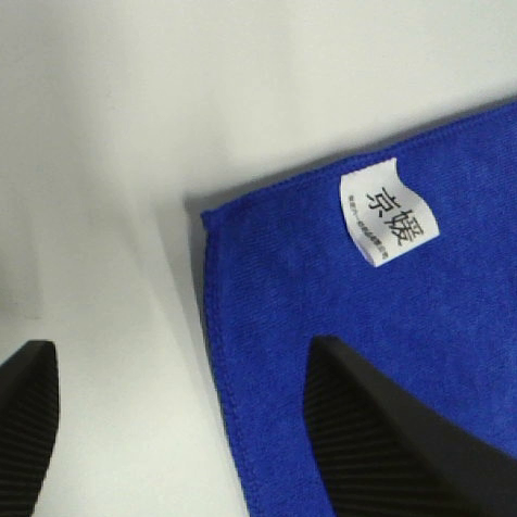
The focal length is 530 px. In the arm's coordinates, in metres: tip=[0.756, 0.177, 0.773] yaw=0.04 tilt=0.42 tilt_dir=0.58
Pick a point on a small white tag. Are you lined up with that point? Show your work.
Small white tag: at (389, 219)
Spot straight below the gripper: (128, 324)
Gap right in the image ≈ 0.084 m
Gap up in the image ≈ 0.030 m
Image right, in the arm's axes = (cos(yaw), sin(yaw)) = (cos(0.04), sin(0.04)) = (0.999, 0.040)
Image up, in the arm's axes = (-sin(yaw), cos(yaw)) = (-0.040, 0.999)
Move = gap right · image right + gap up · image up = 0.084 · (0.999, 0.040) + 0.030 · (-0.040, 0.999) = (0.083, 0.033) m
Goal = tip + move = (0.756, 0.177) + (0.083, 0.033) = (0.839, 0.210) m
Distance to move = √(0.083² + 0.033²) = 0.089 m
Lined up (within 0.02 m)? 0.089 ≥ 0.02, so no
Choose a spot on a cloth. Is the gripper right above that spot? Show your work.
Cloth: at (439, 317)
Spot straight below the gripper: (128, 324)
Gap right in the image ≈ 0.118 m
Gap up in the image ≈ -0.008 m
Image right, in the arm's axes = (cos(yaw), sin(yaw)) = (cos(0.04), sin(0.04)) = (0.999, 0.040)
Image up, in the arm's axes = (-sin(yaw), cos(yaw)) = (-0.040, 0.999)
Move = gap right · image right + gap up · image up = 0.118 · (0.999, 0.040) + (-0.008) · (-0.040, 0.999) = (0.118, -0.003) m
Goal = tip + move = (0.756, 0.177) + (0.118, -0.003) = (0.874, 0.174) m
Distance to move = √(0.118² + (-0.003)²) = 0.118 m
Lined up (within 0.02 m)? 0.118 ≥ 0.02, so no
